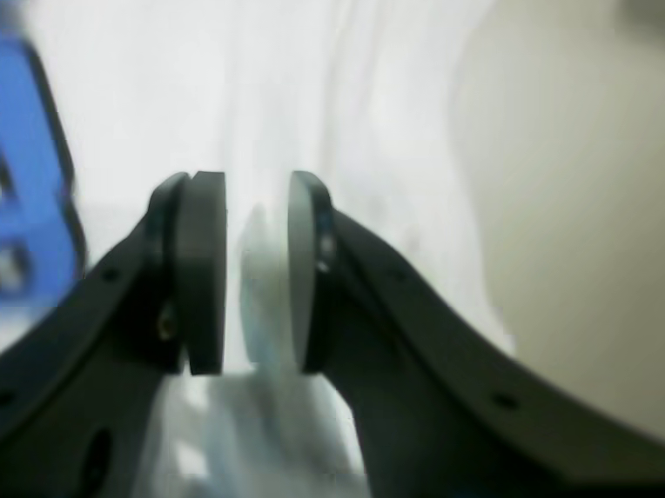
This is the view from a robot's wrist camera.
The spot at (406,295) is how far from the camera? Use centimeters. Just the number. 8.0
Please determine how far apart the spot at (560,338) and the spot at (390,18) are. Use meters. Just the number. 0.154
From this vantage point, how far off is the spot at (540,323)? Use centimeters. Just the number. 21.6
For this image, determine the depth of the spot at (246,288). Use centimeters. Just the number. 14.3
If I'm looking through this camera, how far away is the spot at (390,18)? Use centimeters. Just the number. 16.2
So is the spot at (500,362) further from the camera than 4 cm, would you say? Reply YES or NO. YES
